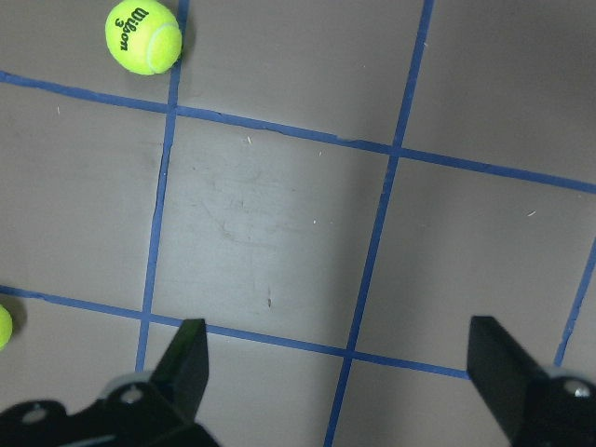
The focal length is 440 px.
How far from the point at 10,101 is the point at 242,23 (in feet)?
0.845

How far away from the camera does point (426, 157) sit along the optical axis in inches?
18.12

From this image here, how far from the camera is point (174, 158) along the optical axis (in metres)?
0.465

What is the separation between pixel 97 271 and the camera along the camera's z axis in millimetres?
491

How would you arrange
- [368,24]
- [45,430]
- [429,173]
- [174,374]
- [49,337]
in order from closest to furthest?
1. [45,430]
2. [174,374]
3. [368,24]
4. [429,173]
5. [49,337]

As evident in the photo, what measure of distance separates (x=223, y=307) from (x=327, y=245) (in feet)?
0.458

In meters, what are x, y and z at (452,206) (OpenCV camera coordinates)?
(0.158, -0.017, 0.470)

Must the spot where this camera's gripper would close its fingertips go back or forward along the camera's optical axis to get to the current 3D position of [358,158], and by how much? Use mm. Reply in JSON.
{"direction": "forward", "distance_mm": 303}

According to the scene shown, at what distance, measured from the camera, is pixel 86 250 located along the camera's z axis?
487 mm

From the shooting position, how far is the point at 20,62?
1.468 feet

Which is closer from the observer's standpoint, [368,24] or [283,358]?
[368,24]

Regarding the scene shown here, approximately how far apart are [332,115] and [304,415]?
0.352 meters

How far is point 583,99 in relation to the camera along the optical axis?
446mm

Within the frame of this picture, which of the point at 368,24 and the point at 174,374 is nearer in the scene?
the point at 174,374

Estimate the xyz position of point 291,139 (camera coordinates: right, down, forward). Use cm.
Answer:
(-1.4, -8.7, 45.9)

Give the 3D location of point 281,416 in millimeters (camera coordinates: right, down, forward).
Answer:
(-29, 235, 524)

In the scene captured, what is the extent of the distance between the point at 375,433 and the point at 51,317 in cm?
40.7

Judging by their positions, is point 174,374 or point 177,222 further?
point 177,222

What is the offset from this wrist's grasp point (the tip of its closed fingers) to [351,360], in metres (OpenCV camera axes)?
(0.042, 0.124, 0.349)

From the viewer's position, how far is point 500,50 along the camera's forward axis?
43.8 cm

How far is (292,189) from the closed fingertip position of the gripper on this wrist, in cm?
32.0

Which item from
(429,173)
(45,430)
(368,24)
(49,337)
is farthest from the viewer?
(49,337)

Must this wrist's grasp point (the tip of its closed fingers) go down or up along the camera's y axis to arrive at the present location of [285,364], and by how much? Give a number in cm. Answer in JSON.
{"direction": "down", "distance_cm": 12.9}

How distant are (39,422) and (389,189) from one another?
412mm

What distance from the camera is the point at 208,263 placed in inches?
19.19

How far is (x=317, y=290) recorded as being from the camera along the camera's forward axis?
49.2 cm

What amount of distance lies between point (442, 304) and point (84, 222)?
1.346 ft
